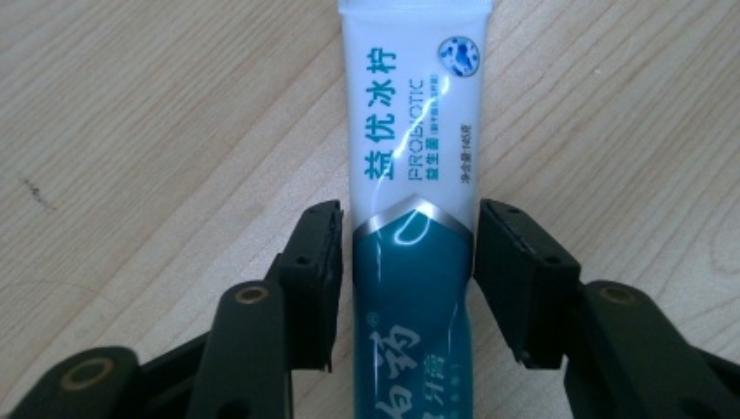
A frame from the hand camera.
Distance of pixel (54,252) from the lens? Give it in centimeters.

12.9

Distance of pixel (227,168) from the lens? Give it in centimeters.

12.4

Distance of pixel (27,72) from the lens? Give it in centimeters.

13.2

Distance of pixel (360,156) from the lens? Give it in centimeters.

10.3

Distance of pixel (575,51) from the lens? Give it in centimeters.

11.5

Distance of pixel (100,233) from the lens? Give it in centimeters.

12.8

